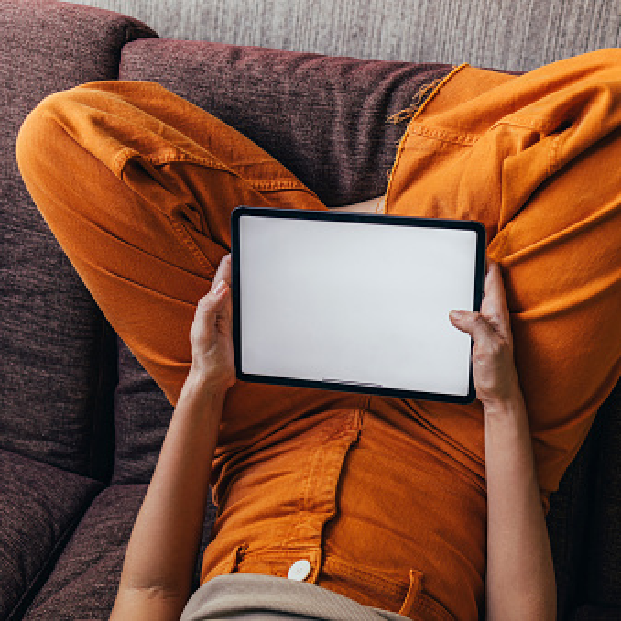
Roughly how long would you say the tablet seen at (354, 301) is? Use cm. Number only. 24.3
Can you tell how far the tablet seen at (354, 301) is from the camera? Use cm. Number only. 81.8
